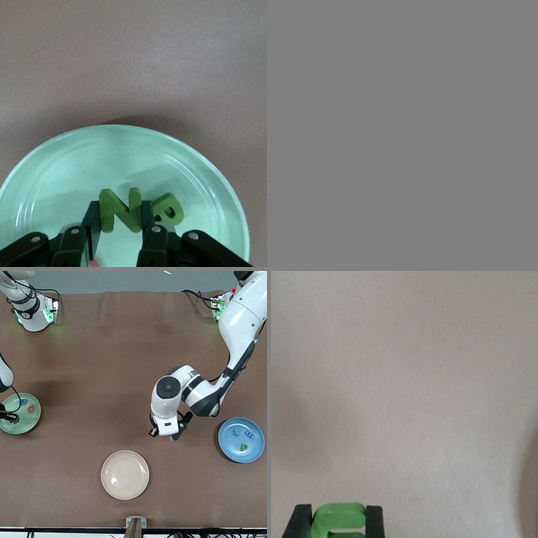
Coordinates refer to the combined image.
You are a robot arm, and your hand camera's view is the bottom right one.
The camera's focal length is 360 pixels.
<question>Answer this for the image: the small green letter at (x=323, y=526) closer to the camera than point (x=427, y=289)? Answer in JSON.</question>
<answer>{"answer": true}</answer>
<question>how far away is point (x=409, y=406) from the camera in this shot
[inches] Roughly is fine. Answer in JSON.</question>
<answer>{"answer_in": 9}</answer>
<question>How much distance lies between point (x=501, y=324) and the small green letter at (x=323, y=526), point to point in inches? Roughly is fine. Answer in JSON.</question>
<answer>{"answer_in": 6}</answer>
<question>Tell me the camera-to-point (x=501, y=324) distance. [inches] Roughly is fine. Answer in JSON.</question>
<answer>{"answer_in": 9}</answer>
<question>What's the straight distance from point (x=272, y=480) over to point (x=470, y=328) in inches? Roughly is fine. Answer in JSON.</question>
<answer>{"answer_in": 6}</answer>
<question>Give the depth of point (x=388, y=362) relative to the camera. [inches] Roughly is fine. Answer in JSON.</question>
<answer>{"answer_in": 9}</answer>
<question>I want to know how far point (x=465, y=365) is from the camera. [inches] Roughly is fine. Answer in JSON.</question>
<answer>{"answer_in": 9}</answer>
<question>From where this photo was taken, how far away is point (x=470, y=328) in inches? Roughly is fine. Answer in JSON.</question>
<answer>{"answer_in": 9}</answer>
